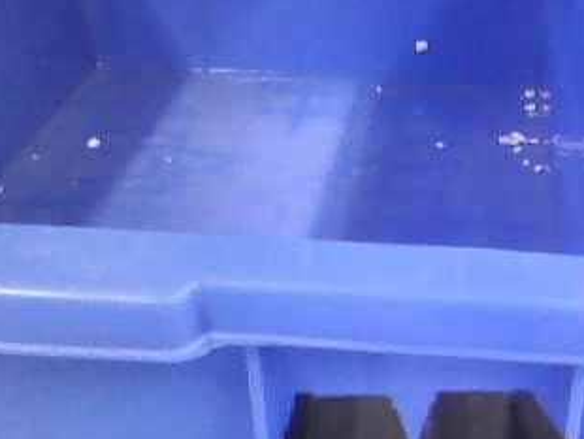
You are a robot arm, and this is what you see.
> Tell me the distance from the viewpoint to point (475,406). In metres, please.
around 0.110 m
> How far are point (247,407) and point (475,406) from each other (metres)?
around 0.104 m
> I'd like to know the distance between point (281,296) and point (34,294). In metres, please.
around 0.047 m
